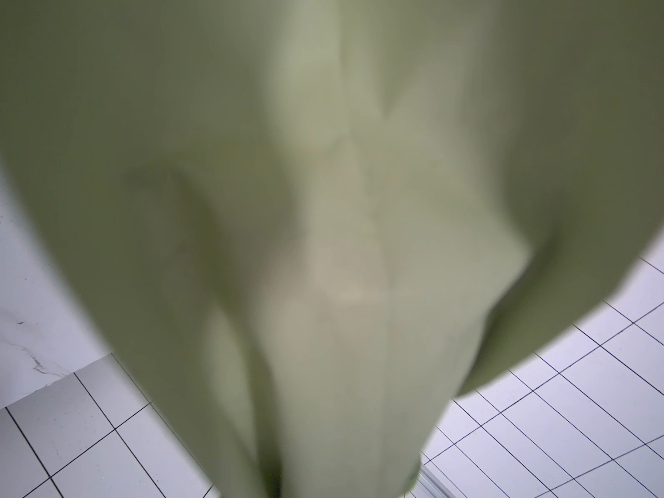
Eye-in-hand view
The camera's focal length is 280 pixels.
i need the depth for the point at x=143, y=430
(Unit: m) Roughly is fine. 0.47 metres
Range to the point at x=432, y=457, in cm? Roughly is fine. 67 centimetres
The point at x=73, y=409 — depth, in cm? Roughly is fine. 42 centimetres
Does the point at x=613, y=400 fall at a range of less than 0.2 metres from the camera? no
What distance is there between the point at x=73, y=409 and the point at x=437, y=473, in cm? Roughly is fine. 75 centimetres
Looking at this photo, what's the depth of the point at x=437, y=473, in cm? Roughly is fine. 67 centimetres
